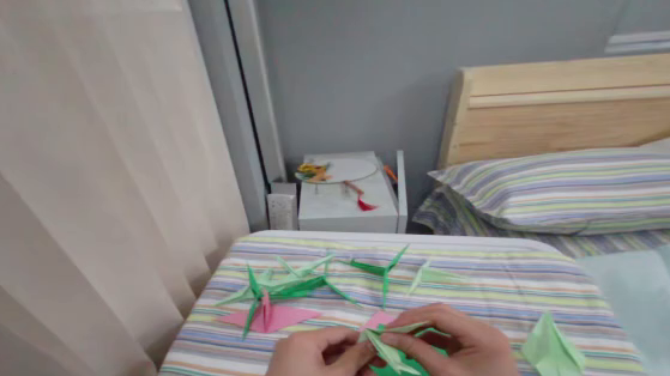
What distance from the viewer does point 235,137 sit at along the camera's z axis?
2.881 ft

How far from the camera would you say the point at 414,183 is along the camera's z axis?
57.64 inches

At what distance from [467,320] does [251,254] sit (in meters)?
0.36

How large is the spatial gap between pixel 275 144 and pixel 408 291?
0.70 meters

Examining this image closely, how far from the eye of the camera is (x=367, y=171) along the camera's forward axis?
45.18 inches

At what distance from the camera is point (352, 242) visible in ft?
2.00

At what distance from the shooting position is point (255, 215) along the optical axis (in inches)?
39.92

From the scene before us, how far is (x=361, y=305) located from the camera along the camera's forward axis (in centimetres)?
44.6

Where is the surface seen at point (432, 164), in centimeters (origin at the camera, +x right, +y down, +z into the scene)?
(33.9, -10.1, 142.7)

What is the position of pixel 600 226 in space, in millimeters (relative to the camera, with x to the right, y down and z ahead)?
(582, 118, 894)

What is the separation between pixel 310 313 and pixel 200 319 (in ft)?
0.47

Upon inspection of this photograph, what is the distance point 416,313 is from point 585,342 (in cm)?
24.6

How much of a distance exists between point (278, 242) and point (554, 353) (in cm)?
39.4

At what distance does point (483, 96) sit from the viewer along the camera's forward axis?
46.97 inches

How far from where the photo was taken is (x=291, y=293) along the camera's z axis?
46.7cm

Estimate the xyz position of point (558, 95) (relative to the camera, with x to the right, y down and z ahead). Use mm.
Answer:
(612, -327, 1205)

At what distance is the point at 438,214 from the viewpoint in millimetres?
1332

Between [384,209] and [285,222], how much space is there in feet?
0.91
